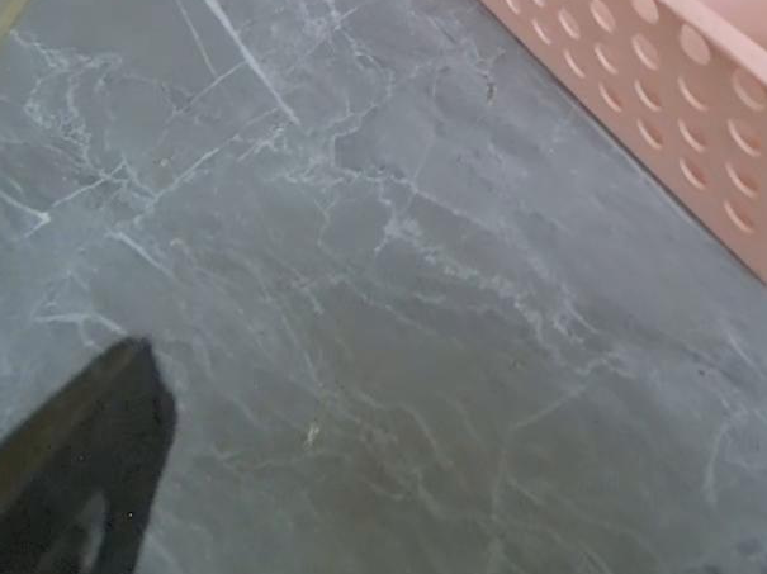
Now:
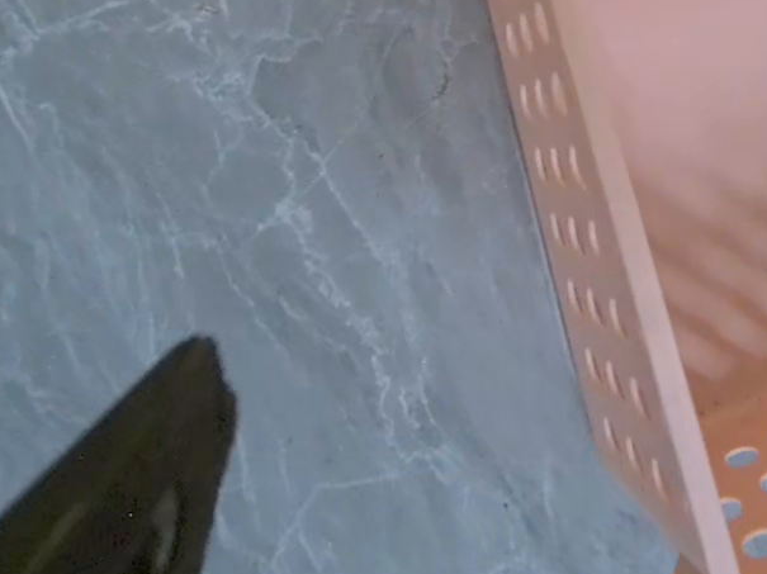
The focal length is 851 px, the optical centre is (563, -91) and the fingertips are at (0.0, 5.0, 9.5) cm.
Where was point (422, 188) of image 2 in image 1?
[504, 163]
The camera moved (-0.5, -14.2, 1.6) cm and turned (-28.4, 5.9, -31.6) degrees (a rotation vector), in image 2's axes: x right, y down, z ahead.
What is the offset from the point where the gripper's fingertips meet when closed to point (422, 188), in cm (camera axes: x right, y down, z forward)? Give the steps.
Same point in image 1: (504, 163)
Lens distortion: small
Without the rotation = (504, 163) rotated by (28.4, -5.9, 31.6) degrees = (409, -341)
Parallax in y = -341 - 188 = -529 px
Pixels from centre = -341 - (-91) = -250 px
Depth = (focal length * move down - pixels from centre * move ahead) / parallax = (851 * (-14.2) - (-250) * 1.6) / (-529) = (-12084.2 - (-400)) / (-529) = -11684.2 / (-529) = 22.1 cm
Right of the camera: about -3.7 cm
Down from the camera: about 6.8 cm
From the fingertips = (right, down, depth) - fingertips = (-3.7, 6.8, 22.1) - (0.0, 5.0, 9.5) = (-3.7, 1.8, 12.6) cm
Would closing now pinch that exact spot? no
